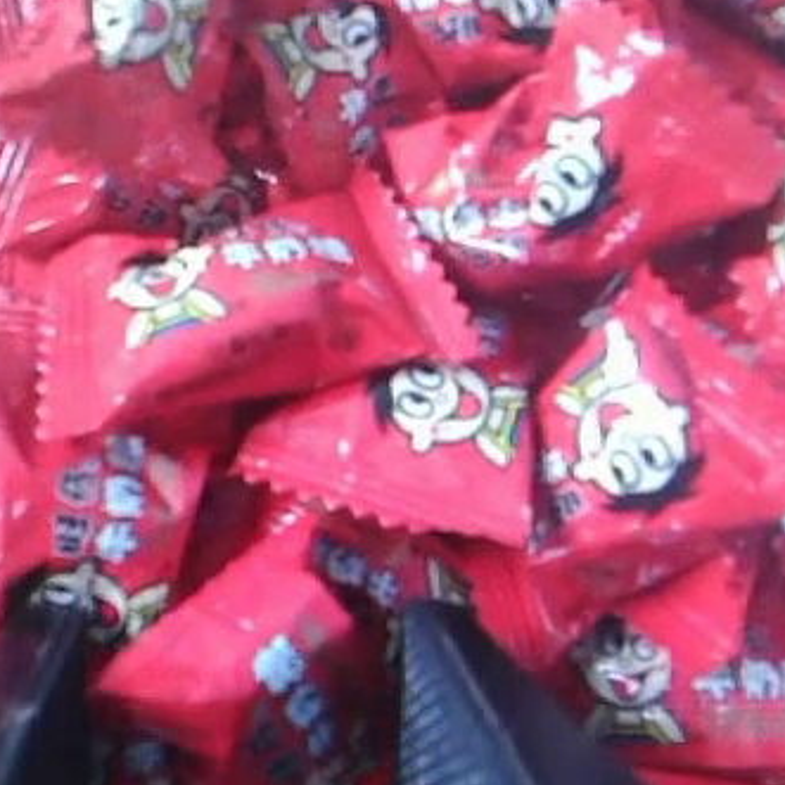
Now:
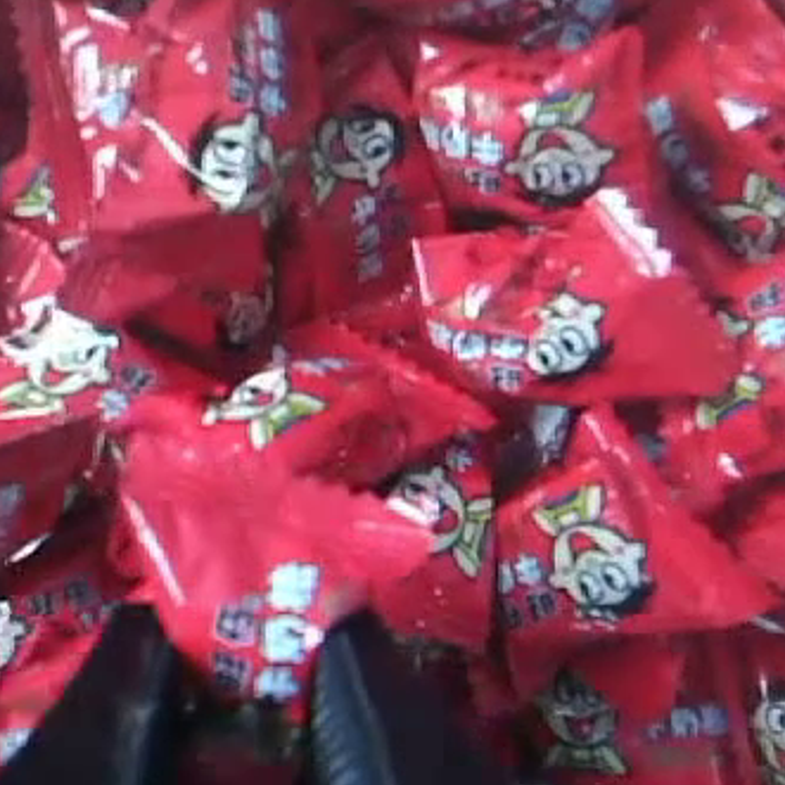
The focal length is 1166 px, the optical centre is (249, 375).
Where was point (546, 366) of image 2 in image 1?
[551, 213]
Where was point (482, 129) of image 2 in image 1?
out of view
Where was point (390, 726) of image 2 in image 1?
on the gripper
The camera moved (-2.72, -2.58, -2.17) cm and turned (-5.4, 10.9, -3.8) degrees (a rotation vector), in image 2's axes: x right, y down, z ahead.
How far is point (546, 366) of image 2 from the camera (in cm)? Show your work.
Match in image 1: (551, 213)
Lens distortion: small
With the camera's turn undone = (551, 213) rotated by (5.4, -10.9, 3.8) degrees = (339, 119)
Parallax in y = 119 − 366 = -247 px
Pixels from centre = 119 − 375 = -256 px
Depth = (focal length × move down − pixels from centre × move ahead) / parallax = (1166 × (-2.58) − (-256) × (-2.17)) / (-247) = (-3008.28 − 555.52) / (-247) = -3563.8 / (-247) = 14.4 cm
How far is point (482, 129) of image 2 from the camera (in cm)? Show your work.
Match in image 1: out of view, so can't triangulate
Depth by eye ≈ 14.5 cm
